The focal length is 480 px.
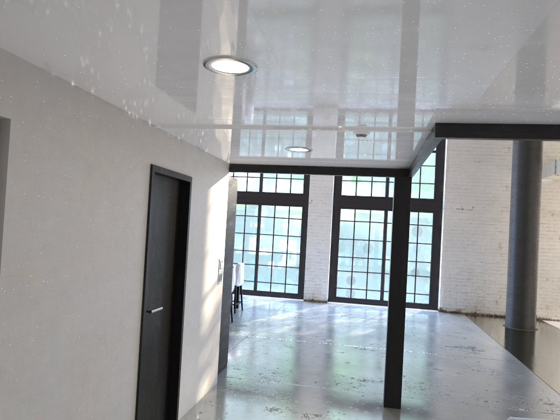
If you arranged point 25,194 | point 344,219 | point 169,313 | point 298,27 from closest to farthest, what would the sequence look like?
1. point 298,27
2. point 25,194
3. point 169,313
4. point 344,219

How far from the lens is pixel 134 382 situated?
10.5ft

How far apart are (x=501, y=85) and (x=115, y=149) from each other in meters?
2.05

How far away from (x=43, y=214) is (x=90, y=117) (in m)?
0.62

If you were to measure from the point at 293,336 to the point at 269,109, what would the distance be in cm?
534

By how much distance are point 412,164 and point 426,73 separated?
2342 millimetres

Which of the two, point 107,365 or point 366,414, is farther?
point 366,414

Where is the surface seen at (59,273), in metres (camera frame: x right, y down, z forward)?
(-1.07, 0.27, 2.36)

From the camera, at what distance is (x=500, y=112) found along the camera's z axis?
97.6 inches

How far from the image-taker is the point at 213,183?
460 centimetres

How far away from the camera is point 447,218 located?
1073 centimetres

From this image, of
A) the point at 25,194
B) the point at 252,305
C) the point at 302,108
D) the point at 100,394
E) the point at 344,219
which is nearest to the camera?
the point at 25,194

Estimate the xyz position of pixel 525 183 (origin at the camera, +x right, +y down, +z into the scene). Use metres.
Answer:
(4.64, -0.64, 9.15)

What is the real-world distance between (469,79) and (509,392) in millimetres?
4424

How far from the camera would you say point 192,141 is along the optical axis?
3.87m

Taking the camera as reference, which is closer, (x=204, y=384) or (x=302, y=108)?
(x=302, y=108)

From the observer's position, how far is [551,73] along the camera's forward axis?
6.15ft

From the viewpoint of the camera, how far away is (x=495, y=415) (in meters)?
4.53

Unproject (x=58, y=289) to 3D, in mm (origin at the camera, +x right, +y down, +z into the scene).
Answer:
(-1078, 348, 2357)

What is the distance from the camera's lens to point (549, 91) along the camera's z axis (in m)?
2.09

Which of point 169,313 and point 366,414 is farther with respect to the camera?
point 366,414

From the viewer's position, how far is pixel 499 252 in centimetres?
1051

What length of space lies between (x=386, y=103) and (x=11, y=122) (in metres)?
1.70
